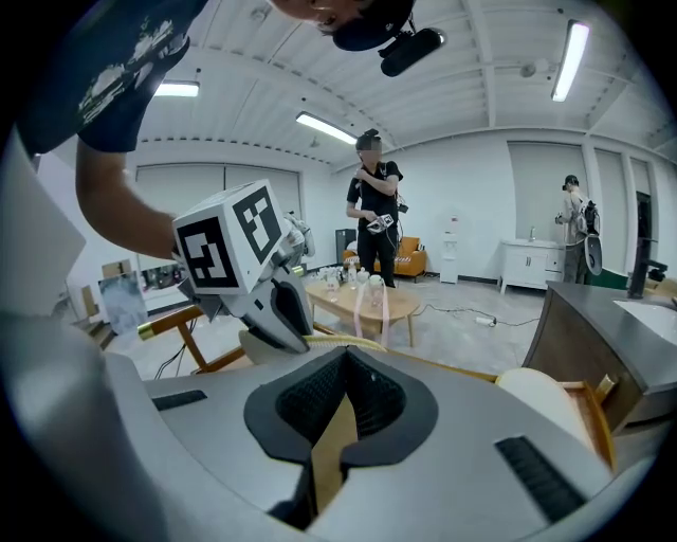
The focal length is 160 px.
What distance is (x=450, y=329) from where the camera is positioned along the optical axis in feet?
4.31

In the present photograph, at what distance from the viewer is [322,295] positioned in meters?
1.19

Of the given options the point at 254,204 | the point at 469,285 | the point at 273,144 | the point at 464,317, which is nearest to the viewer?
the point at 254,204

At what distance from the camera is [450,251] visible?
2399 mm

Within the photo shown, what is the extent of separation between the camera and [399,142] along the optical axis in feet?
8.50

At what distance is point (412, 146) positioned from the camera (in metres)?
2.59

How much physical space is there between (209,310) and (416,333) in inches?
60.23

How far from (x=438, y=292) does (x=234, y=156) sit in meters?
4.33

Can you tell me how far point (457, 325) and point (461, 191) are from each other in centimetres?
230.4

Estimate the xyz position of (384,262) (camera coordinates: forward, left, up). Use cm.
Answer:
(147.2, -35.6, 8.2)

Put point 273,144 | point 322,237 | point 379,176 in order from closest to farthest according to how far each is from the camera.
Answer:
point 379,176
point 273,144
point 322,237

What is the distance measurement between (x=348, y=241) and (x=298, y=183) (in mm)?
1934

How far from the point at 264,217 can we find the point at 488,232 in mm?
3199

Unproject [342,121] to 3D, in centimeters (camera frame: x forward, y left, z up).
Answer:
(208.7, 7.1, 248.3)

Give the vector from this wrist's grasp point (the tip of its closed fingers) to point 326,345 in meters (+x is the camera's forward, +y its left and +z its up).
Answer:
(0.081, 0.018, -0.040)

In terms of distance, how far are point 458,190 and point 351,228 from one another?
8.500 ft

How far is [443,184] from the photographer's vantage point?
242.6cm

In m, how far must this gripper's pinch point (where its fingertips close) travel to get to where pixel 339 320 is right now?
1.67

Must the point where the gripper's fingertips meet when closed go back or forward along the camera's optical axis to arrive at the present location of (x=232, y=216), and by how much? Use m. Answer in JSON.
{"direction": "back", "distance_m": 0.020}

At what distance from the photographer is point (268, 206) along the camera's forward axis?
12.9 cm

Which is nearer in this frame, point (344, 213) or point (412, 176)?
point (412, 176)

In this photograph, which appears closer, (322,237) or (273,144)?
(273,144)

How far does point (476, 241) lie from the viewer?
228.0 cm

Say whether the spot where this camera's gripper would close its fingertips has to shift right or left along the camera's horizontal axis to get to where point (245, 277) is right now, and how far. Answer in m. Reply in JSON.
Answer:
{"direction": "left", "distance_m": 0.063}

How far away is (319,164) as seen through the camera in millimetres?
3753

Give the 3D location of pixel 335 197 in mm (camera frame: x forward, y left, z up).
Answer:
(4210, 294, 2036)

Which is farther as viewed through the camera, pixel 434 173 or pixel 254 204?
pixel 434 173
